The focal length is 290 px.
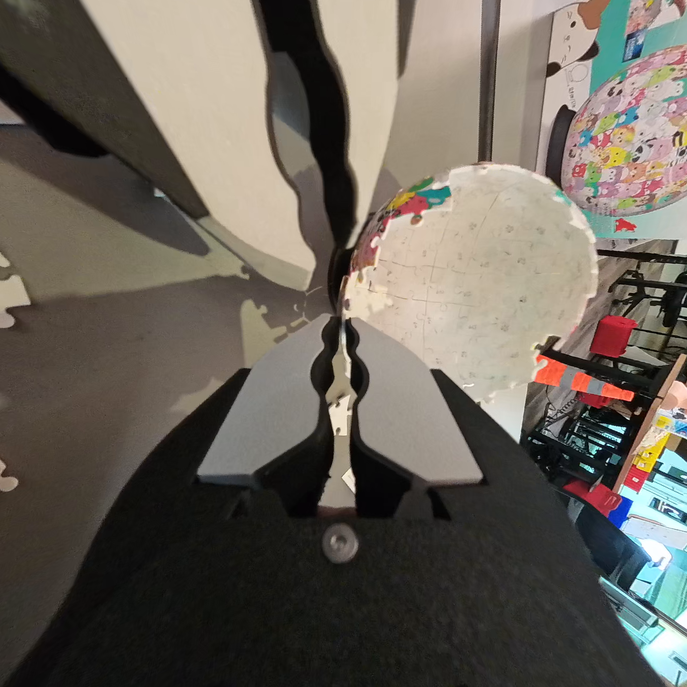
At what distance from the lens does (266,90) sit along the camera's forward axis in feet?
0.199

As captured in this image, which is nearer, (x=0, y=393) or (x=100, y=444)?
(x=0, y=393)

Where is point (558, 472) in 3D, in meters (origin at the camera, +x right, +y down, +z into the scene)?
(1.704, 1.026, 2.285)

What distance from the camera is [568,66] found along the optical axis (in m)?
0.261

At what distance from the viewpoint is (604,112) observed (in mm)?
256

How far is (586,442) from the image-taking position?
13.030 feet

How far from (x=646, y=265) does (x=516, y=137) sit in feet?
17.004

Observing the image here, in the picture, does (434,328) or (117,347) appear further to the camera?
(434,328)

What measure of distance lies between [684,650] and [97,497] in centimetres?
772.8

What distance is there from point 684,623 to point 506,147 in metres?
7.499

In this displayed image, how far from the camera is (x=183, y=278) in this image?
0.480ft

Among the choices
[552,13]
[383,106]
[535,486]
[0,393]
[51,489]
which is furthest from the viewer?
[552,13]

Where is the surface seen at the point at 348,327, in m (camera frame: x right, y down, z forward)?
(0.002, -0.007, 0.117)

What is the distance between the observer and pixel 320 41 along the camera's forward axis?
0.063 meters

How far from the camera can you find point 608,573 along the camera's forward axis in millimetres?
2039

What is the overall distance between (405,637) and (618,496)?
3.087 m

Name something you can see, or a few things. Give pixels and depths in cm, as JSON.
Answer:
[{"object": "puzzle box", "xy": [632, 130], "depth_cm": 24.9}]

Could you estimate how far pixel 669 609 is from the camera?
4.200 m
